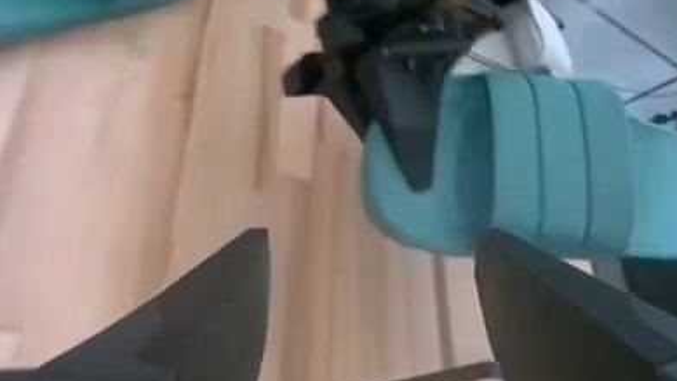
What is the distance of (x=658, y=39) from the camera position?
391.6cm

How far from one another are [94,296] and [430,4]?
0.326 meters

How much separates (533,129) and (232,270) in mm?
245

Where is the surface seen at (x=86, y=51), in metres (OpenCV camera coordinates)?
(-0.224, -0.124, 0.486)

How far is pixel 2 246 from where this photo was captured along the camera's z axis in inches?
15.63

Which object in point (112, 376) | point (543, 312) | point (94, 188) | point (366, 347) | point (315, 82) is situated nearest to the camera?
point (112, 376)

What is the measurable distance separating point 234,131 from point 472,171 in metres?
0.307

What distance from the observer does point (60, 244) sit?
0.420 metres

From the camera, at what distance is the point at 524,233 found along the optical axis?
296mm

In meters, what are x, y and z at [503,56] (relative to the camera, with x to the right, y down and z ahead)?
(0.165, -0.134, 0.557)

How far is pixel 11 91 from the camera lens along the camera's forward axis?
0.436 m

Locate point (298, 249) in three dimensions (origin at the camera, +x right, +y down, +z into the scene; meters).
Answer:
(-0.039, 0.055, 0.544)

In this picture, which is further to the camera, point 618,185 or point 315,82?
point 315,82

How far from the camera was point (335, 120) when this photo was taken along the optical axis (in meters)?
0.634

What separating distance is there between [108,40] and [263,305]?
1.568 ft

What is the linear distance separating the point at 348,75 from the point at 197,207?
24.4 cm

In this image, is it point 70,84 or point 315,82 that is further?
point 70,84

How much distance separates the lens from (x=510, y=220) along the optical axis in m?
0.290

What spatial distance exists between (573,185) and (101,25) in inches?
16.82

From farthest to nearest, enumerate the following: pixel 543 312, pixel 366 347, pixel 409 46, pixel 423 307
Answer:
pixel 423 307
pixel 366 347
pixel 409 46
pixel 543 312

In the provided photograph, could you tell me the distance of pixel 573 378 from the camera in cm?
7.6

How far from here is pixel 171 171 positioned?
49.5 cm

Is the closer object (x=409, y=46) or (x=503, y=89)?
(x=409, y=46)
